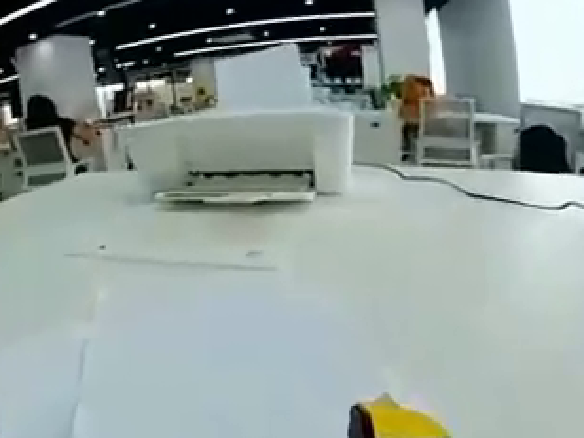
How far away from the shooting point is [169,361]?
258mm

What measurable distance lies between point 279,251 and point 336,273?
88 millimetres

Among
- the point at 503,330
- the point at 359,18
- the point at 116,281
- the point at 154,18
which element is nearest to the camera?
the point at 503,330

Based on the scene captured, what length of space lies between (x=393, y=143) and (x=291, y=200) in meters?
2.65

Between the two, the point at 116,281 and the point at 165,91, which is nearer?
the point at 116,281

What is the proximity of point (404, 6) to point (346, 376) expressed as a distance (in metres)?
5.96

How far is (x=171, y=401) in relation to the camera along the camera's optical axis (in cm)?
21.9

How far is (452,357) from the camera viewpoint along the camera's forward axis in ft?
0.85

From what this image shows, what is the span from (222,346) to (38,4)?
5.14 metres

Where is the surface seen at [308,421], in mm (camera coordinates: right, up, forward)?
(15, -113, 207)

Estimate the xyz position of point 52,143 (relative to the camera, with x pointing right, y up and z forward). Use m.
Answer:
(-1.792, 0.607, 2.611)

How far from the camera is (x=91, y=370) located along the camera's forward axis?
9.42 inches

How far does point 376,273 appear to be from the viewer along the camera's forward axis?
1.295 ft

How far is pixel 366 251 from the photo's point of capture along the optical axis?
17.79 inches

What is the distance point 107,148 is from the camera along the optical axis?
11.119 ft

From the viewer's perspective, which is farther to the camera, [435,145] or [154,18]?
[154,18]

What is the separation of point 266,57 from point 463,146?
8.130 ft

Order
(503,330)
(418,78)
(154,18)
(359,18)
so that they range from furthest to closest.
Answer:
(359,18), (154,18), (418,78), (503,330)

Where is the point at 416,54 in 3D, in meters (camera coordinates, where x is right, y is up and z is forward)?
(1.908, 2.281, 5.211)

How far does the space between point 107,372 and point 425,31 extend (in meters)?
6.00

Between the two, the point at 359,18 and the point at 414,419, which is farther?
the point at 359,18

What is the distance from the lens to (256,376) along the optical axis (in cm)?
24.7

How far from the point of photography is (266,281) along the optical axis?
1.255ft
